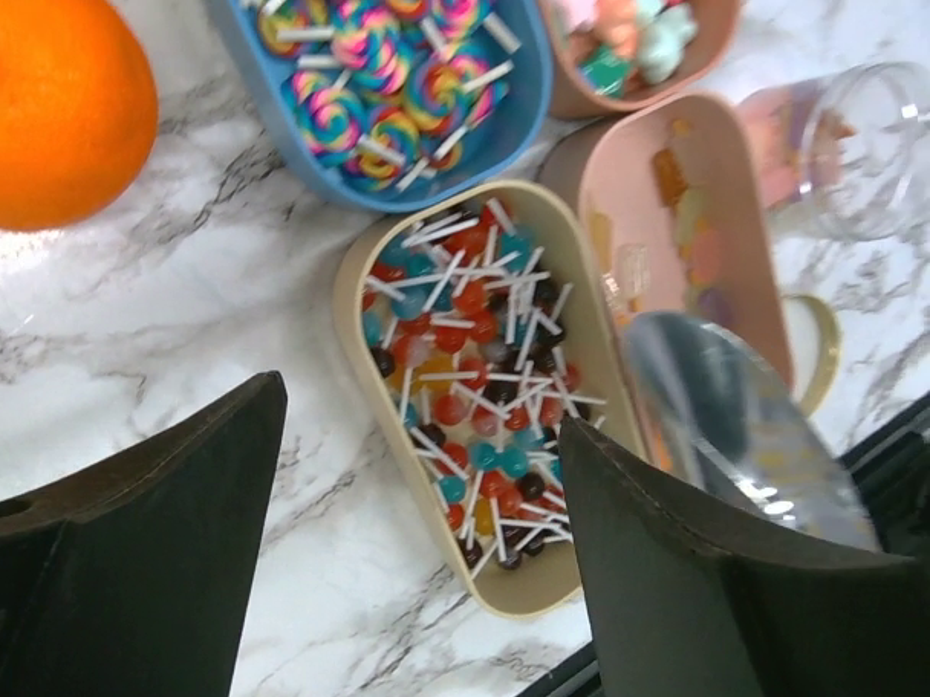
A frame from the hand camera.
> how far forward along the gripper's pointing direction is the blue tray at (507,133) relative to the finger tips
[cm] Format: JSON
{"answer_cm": 13.6}
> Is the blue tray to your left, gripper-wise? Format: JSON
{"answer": false}
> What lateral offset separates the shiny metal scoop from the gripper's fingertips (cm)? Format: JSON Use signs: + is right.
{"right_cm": 10.6}
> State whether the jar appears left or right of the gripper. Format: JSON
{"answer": "right"}
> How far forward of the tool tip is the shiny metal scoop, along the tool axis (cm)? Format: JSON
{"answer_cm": 2.5}
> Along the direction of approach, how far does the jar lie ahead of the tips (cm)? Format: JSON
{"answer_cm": 18.3}
